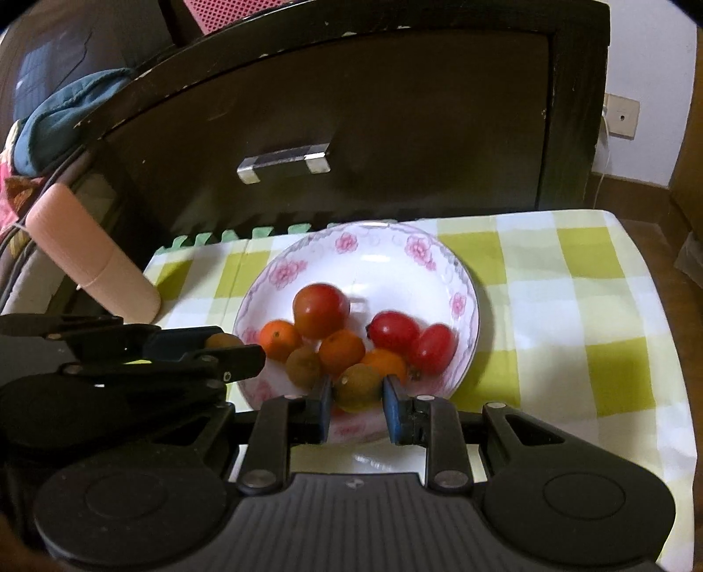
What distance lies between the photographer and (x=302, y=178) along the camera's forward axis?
0.292m

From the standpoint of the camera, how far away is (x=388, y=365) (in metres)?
0.197

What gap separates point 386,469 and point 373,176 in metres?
0.237

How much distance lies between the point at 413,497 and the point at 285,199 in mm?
311

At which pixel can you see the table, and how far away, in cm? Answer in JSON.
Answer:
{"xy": [571, 308], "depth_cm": 21.2}

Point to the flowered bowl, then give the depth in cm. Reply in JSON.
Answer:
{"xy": [466, 282], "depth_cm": 21.6}

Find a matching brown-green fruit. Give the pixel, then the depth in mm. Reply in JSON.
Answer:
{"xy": [358, 387], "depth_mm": 137}

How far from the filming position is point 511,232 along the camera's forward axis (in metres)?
0.261

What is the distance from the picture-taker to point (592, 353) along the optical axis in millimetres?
189

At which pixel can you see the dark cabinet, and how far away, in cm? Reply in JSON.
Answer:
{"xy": [352, 132], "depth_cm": 24.3}

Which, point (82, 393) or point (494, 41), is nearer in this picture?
point (82, 393)

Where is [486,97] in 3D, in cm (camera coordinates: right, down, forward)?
(9.7, -15.3, 19.1)

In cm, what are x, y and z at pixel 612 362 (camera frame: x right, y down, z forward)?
(18.6, 4.1, 18.0)

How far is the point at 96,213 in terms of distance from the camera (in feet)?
1.063

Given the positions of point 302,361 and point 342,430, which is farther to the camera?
point 302,361

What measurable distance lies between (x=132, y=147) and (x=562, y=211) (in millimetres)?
455

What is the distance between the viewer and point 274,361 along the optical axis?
0.243 metres

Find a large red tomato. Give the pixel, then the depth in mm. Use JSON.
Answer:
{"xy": [320, 310], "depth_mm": 226}

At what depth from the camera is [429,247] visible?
0.245m

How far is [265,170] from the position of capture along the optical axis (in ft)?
0.879

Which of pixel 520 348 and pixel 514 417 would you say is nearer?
pixel 514 417

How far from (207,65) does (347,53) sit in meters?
0.118
